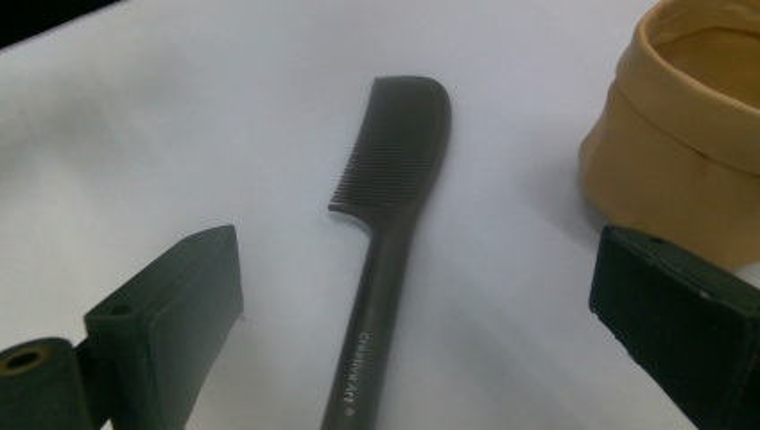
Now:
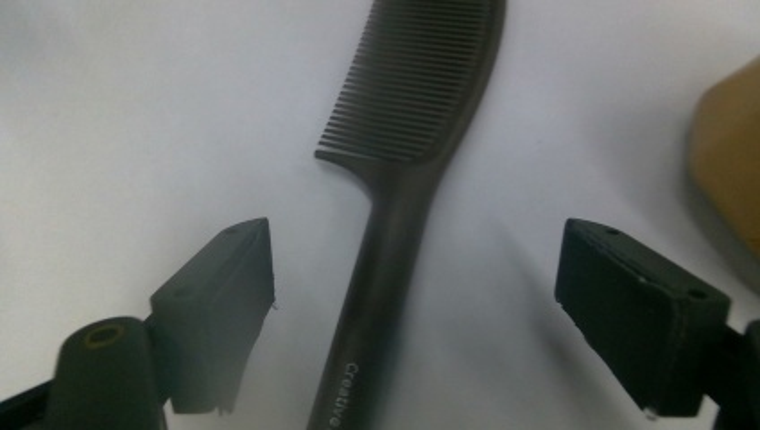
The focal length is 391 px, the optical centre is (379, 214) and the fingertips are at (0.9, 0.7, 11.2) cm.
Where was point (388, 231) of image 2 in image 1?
[381, 256]
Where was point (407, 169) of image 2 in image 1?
[395, 209]
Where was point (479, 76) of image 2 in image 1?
[439, 147]
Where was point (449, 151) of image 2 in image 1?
[423, 196]
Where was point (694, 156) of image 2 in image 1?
[582, 184]
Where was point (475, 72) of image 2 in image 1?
[436, 144]
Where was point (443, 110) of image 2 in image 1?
[418, 165]
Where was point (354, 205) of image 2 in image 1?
[357, 244]
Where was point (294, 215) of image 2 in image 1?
[312, 254]
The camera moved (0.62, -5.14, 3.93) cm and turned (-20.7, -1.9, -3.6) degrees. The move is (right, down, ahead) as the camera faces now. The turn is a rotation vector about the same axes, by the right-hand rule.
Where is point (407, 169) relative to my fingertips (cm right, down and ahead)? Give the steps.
Match in image 1: (395, 209)
Lens distortion: small
Without the rotation = (395, 209) rotated by (20.7, 1.9, 3.6) degrees = (415, 62)
Parallax in y = 62 − 169 = -107 px
Pixels from centre = 62 − 214 = -152 px
Depth = (focal length × move down − pixels from centre × move ahead) ÷ parallax = (391 × (-5.14) − (-152) × 3.93) ÷ (-107) = (-2009.74 − (-597.36)) ÷ (-107) = -1412.38 ÷ (-107) = 13.2 cm
Right of the camera = (x − centre x) × depth ÷ focal length = (407 − 379) × 13.2 ÷ 391 = 0.9 cm
Down from the camera = (y − centre y) × depth ÷ focal length = (169 − 214) × 13.2 ÷ 391 = -1.5 cm
Offset = (right, down, depth) − fingertips = (0.9, -1.5, 13.2) − (0.9, 0.7, 11.2) = (0.0, -2.2, 2.0) cm
Between the fingers? no
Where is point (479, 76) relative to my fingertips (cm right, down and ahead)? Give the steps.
Match in image 1: (439, 147)
Lens distortion: small
Without the rotation = (439, 147) rotated by (20.7, 1.9, 3.6) degrees = (472, -11)
Parallax in y = -11 − 76 = -87 px
Pixels from centre = -11 − 214 = -225 px
Depth = (focal length × move down − pixels from centre × move ahead) ÷ parallax = (391 × (-5.14) − (-225) × 3.93) ÷ (-87) = (-2009.74 − (-884.25)) ÷ (-87) = -1125.49 ÷ (-87) = 12.9 cm
Right of the camera = (x − centre x) × depth ÷ focal length = (479 − 379) × 12.9 ÷ 391 = 3.3 cm
Down from the camera = (y − centre y) × depth ÷ focal length = (76 − 214) × 12.9 ÷ 391 = -4.6 cm
Offset = (right, down, depth) − fingertips = (3.3, -4.6, 12.9) − (0.9, 0.7, 11.2) = (2.4, -5.3, 1.7) cm
Between the fingers? no
